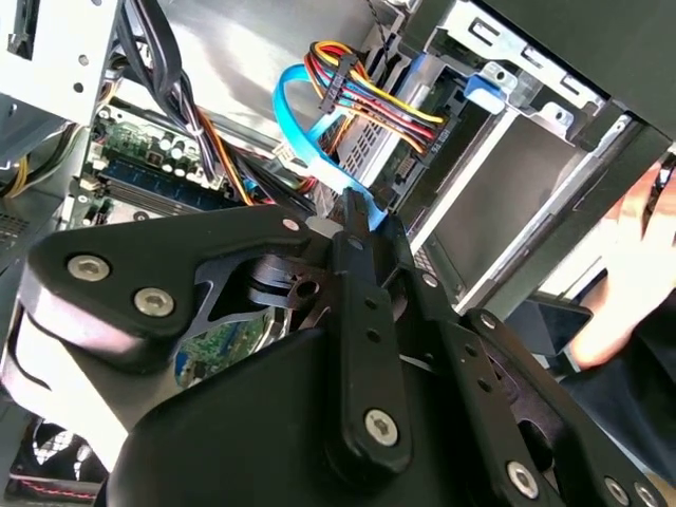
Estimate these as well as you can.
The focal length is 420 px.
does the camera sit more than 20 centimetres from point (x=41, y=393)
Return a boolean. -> False
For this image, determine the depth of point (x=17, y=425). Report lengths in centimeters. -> 31.6
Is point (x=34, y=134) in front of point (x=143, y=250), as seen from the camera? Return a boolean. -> False
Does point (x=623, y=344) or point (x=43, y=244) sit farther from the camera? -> point (x=623, y=344)
